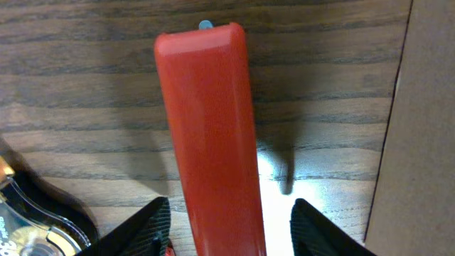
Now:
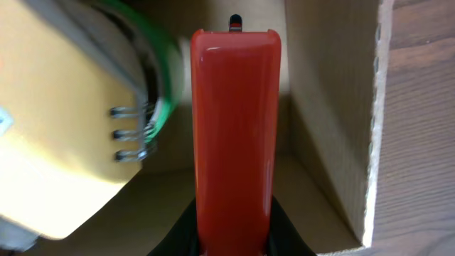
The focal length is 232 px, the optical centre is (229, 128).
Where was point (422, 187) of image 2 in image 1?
out of view
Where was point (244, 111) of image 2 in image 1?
moved
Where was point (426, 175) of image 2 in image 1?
out of view
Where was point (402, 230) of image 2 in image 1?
out of view
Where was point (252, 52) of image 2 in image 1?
moved
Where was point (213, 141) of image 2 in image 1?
moved
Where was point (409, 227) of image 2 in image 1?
out of view
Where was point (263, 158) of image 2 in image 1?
moved
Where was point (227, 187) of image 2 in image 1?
moved
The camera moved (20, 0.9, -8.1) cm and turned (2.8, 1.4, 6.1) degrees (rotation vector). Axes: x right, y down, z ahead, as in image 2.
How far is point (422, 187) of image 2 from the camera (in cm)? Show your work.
Match in image 1: out of view, so can't triangulate
Depth: about 21.4 cm
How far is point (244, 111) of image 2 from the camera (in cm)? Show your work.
Match in image 1: it moved, so can't triangulate
Depth: about 5.4 cm
